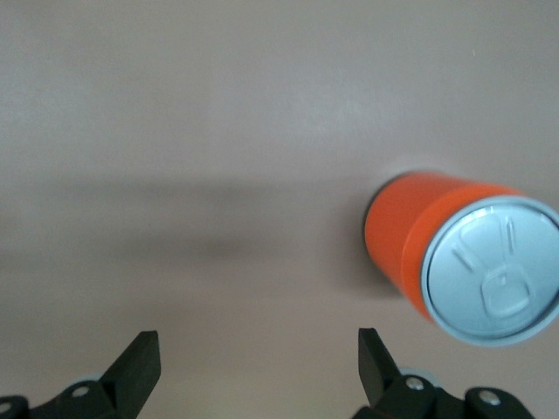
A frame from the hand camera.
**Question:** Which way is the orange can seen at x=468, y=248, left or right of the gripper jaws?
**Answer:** right

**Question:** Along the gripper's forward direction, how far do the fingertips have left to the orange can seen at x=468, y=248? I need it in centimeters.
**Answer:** 18.4cm

